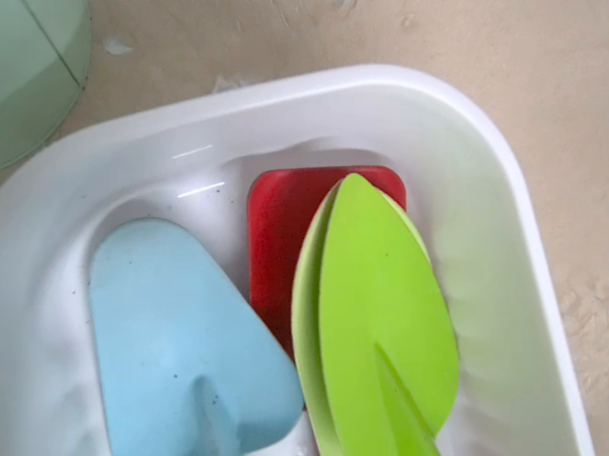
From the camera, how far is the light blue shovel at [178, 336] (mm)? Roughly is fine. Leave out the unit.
170
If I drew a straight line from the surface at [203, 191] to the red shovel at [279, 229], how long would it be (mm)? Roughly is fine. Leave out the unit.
33
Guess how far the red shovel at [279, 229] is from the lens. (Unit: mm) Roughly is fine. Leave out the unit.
175
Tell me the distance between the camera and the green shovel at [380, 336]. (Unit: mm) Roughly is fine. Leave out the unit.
169
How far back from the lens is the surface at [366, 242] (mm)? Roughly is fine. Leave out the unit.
166
